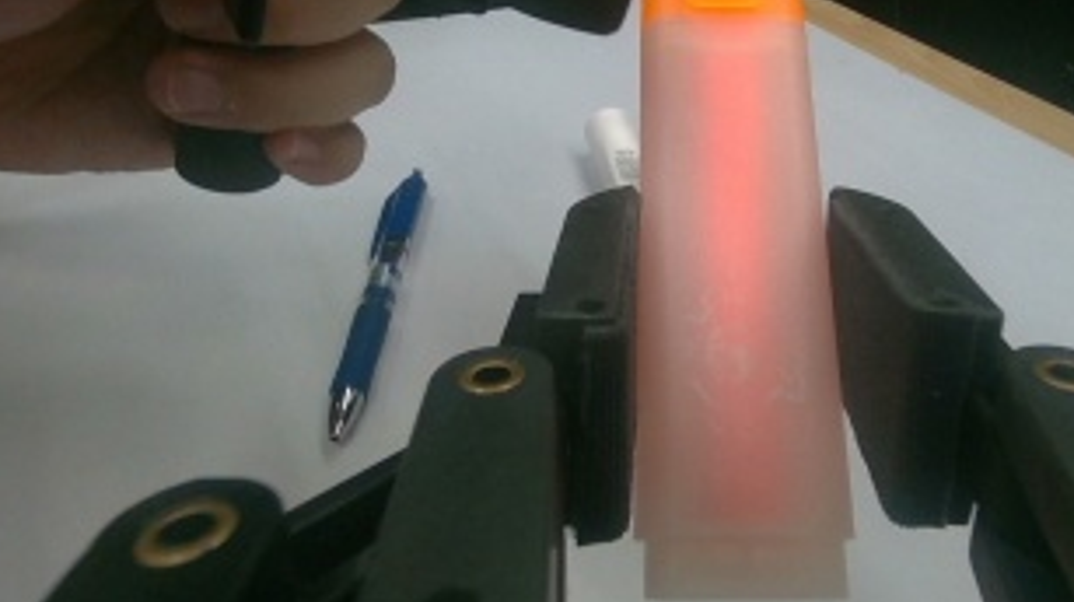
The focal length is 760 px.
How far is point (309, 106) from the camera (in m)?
0.169
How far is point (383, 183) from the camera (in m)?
0.345
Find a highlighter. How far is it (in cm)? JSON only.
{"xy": [739, 435], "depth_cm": 8.0}
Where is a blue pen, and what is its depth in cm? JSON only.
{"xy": [407, 201], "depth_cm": 31.8}
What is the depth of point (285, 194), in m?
0.332
